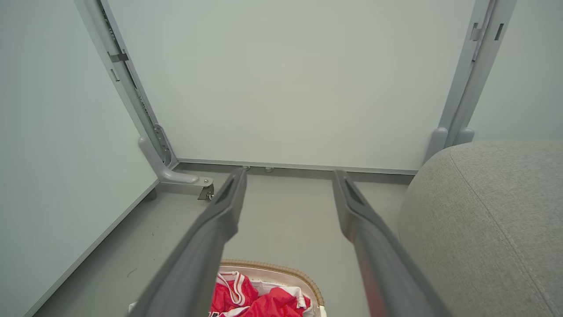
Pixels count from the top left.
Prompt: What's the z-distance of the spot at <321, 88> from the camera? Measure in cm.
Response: 58.7

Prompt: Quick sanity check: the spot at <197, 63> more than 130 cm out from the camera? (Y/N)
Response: N

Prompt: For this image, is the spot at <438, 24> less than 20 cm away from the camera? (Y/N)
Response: N

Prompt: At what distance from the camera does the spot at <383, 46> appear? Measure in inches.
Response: 19.7

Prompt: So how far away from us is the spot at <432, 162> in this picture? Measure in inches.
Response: 14.9

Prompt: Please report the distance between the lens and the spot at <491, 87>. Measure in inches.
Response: 19.6

